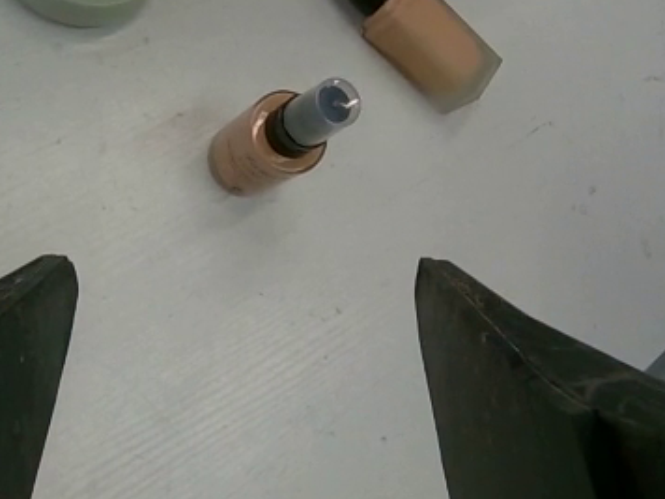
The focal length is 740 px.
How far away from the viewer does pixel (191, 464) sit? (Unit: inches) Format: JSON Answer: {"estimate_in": 12.6}
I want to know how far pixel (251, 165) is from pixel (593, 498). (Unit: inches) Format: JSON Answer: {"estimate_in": 9.8}
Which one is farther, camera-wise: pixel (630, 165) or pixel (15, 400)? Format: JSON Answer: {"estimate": "pixel (630, 165)"}
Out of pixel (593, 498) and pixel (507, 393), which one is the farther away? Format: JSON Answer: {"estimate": "pixel (507, 393)"}
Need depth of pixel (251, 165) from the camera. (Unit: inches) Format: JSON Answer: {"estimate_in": 12.1}
